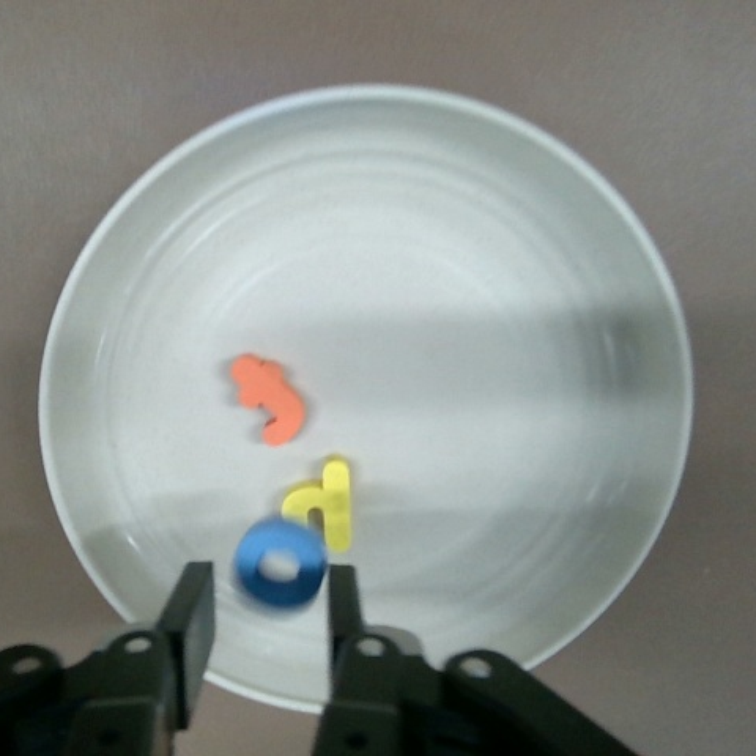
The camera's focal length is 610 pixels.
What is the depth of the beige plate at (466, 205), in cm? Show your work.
Real size ≈ 19.6 cm
Edges: (42, 458), (684, 324)
Size in pixels = sqrt((684 - 42)^2 + (458 - 324)^2) = 656 px
Depth = focal length * real size / size in pixels = 610 * 19.6 / 656 = 18.2 cm
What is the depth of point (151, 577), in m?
0.21
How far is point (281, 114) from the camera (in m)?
0.17
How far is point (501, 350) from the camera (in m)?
0.20
